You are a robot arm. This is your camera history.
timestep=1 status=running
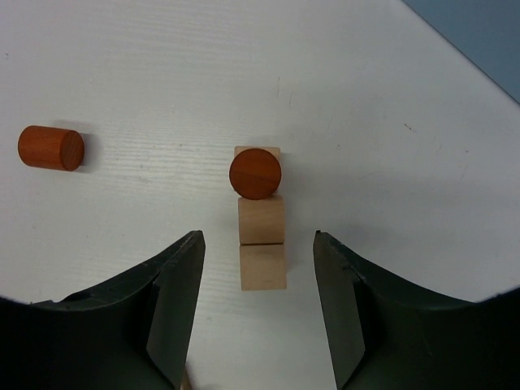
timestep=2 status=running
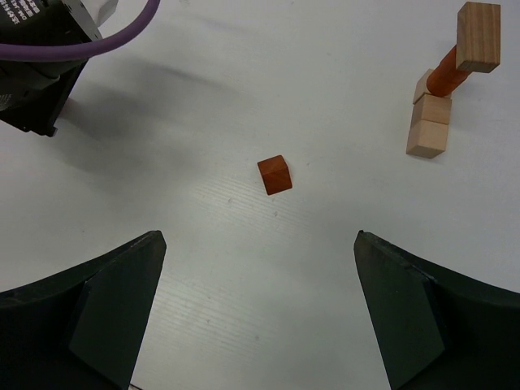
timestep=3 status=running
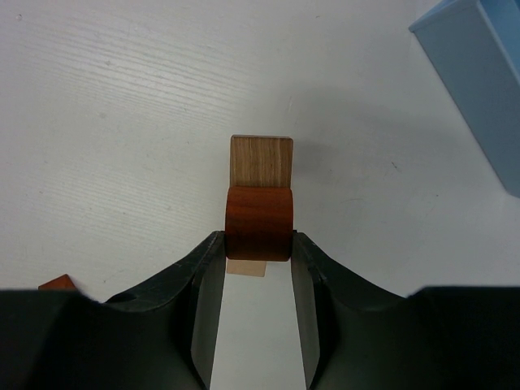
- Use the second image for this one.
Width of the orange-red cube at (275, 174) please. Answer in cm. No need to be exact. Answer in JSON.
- {"answer_cm": 3}
